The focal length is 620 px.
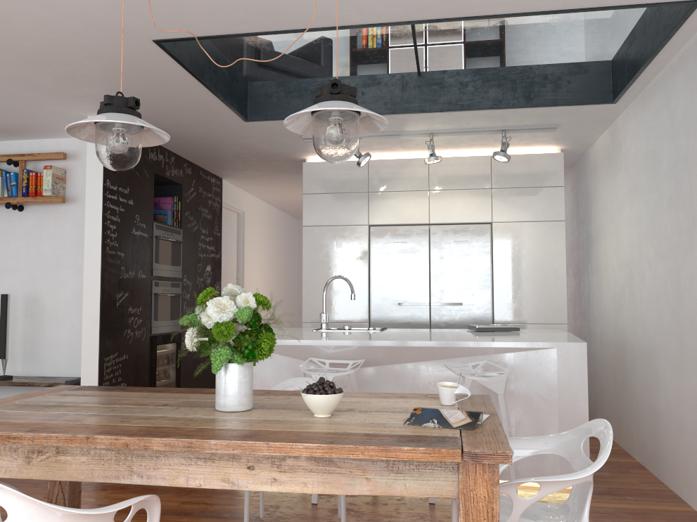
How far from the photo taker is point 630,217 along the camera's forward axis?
14.6ft

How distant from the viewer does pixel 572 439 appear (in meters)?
2.25

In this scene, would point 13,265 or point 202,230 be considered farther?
point 202,230

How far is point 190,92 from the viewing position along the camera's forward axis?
13.6ft

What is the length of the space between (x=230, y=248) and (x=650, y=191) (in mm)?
4949

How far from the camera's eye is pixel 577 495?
83.8 inches

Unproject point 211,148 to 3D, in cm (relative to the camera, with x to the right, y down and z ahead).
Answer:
(-125, -103, 569)

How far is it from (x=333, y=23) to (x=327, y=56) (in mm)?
1218

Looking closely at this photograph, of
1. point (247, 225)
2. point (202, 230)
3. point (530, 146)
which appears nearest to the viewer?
point (530, 146)

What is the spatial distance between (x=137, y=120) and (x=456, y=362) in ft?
7.82

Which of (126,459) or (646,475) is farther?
(646,475)

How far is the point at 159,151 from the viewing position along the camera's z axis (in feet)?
18.2

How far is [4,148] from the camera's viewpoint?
5403 mm

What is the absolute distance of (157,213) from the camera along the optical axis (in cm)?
574

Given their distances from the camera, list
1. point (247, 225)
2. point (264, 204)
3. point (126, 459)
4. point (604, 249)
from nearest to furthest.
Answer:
point (126, 459) → point (604, 249) → point (247, 225) → point (264, 204)

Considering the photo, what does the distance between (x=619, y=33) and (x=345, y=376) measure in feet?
9.14

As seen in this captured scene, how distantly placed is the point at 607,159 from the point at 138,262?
3.93 m

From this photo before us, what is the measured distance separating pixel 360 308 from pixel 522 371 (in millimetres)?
2296

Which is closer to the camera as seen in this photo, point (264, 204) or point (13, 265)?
point (13, 265)

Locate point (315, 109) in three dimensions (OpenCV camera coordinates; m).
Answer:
(-0.11, -0.50, 2.05)

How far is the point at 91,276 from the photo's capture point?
4.61 metres

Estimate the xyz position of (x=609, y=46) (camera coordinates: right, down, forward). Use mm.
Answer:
(1735, -1431, 4153)

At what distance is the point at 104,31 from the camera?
3218mm
